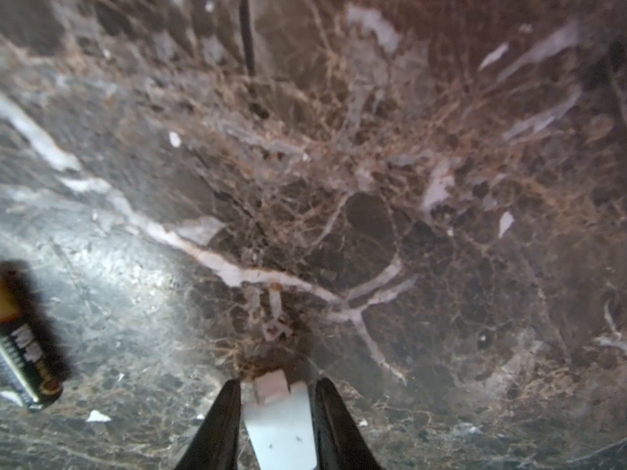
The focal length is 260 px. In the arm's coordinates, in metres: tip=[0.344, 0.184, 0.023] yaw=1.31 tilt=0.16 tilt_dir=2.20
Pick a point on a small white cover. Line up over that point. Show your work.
Small white cover: pixel (281, 428)
Where the gripper would land: (271, 384)
Gap right in the image ≈ 0.003 m
Gap up in the image ≈ -0.020 m
Image right, in the arm's axes = (cos(yaw), sin(yaw)) = (cos(1.31), sin(1.31)) = (0.258, 0.966)
Image up, in the arm's axes = (-sin(yaw), cos(yaw)) = (-0.966, 0.258)
Move = gap right * image right + gap up * image up = 0.003 * (0.258, 0.966) + (-0.020) * (-0.966, 0.258) = (0.020, -0.002) m
New position = tip + move = (0.344, 0.184) + (0.020, -0.002) = (0.364, 0.182) m
Distance to move = sqrt(0.020^2 + (-0.002)^2) = 0.02010 m
Lined up before moving (within 0.02 m)? 0.02010 >= 0.02, so no
